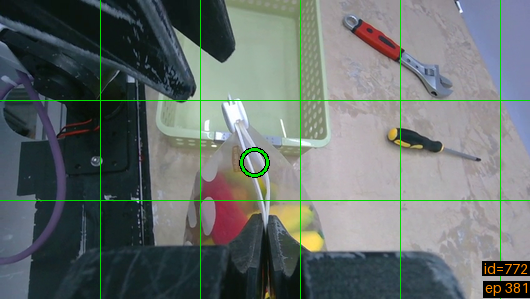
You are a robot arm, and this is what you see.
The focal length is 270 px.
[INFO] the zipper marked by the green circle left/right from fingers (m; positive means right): -0.005
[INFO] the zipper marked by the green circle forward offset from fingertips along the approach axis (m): 0.013
